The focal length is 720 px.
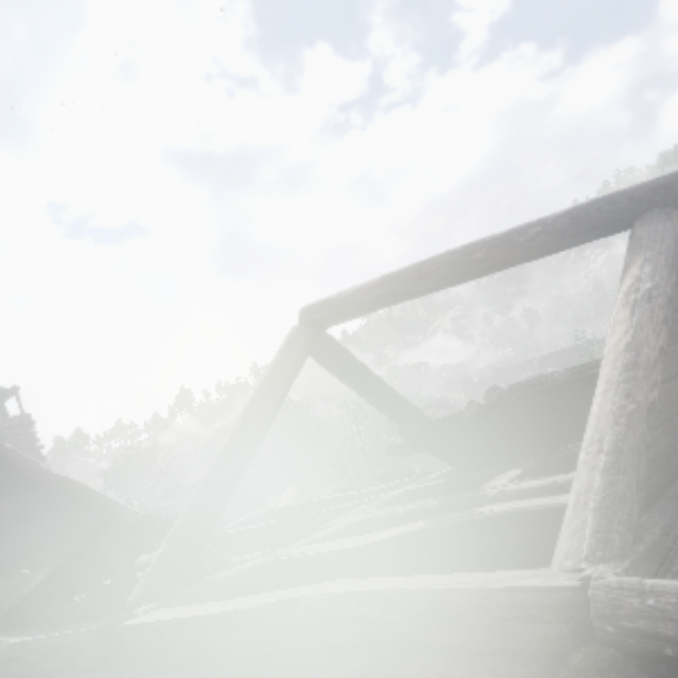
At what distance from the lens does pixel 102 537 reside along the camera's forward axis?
8019 mm

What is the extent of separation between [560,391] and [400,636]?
7545 mm

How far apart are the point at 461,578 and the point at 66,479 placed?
42.3 ft

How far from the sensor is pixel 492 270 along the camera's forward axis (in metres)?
9.24

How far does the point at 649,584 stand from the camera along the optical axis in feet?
13.2

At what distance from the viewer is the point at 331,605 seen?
509cm

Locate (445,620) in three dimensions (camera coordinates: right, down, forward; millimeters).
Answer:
(654, 1832, 4597)

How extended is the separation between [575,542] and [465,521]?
241cm

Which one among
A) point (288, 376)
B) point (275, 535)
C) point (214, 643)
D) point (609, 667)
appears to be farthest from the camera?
point (275, 535)

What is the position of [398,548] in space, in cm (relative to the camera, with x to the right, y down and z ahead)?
(56, 218, 731)

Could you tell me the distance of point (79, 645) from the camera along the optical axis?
22.1 feet

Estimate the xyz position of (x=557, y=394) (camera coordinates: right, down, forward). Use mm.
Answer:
(3241, 952, 11730)

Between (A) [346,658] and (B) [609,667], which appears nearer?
(B) [609,667]

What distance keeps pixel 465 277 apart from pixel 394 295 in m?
1.06

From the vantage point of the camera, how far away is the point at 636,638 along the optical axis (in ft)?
12.8

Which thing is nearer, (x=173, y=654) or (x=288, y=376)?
(x=173, y=654)

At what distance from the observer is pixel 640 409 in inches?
221

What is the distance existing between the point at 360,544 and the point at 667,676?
4.05m

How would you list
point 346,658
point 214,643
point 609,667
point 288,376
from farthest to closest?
point 288,376, point 214,643, point 346,658, point 609,667

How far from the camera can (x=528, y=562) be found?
680 centimetres

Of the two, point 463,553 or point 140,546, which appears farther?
point 140,546

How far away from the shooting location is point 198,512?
7901 millimetres

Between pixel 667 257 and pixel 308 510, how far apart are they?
10574 mm
